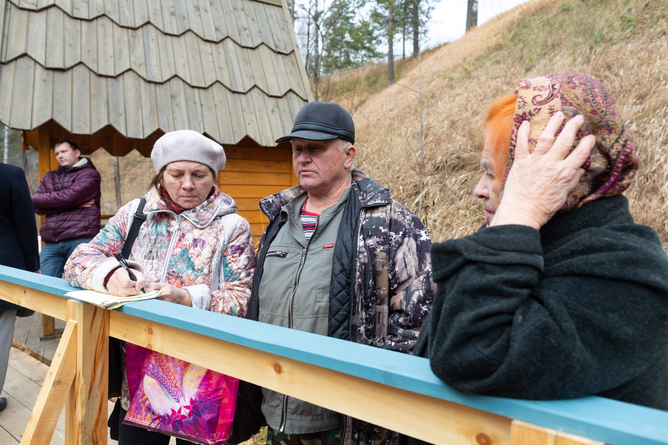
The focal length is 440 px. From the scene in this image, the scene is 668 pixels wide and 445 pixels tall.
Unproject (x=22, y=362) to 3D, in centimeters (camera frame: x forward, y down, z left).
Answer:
(429, 137, 304)

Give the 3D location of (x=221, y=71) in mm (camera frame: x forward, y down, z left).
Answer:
(4996, -1717, 1278)

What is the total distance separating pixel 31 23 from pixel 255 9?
8.04 feet

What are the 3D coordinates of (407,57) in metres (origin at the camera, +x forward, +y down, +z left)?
(24.80, -9.31, -4.18)

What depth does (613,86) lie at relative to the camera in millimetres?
6570

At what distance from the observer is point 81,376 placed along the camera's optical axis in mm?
1642

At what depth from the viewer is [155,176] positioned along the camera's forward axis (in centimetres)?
213

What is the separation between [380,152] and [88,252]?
795 centimetres

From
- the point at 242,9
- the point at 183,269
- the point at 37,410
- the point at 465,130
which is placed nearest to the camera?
the point at 37,410

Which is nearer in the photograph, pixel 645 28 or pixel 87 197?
pixel 87 197

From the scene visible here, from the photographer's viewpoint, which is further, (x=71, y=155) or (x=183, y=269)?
(x=71, y=155)

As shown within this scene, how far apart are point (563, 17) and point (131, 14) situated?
11805mm

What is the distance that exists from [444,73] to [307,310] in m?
13.4

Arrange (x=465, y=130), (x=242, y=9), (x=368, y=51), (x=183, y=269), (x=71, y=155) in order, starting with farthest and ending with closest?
1. (x=368, y=51)
2. (x=465, y=130)
3. (x=242, y=9)
4. (x=71, y=155)
5. (x=183, y=269)

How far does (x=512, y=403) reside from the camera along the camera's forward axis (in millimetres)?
763

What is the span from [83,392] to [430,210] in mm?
5012

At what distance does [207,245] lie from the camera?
1.94 m

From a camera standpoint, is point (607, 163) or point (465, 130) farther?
point (465, 130)

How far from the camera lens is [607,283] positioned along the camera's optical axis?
0.79 metres

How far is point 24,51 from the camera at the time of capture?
13.6ft

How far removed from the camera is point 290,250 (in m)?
1.87

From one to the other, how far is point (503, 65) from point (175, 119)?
9875 mm

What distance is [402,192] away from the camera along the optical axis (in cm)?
671
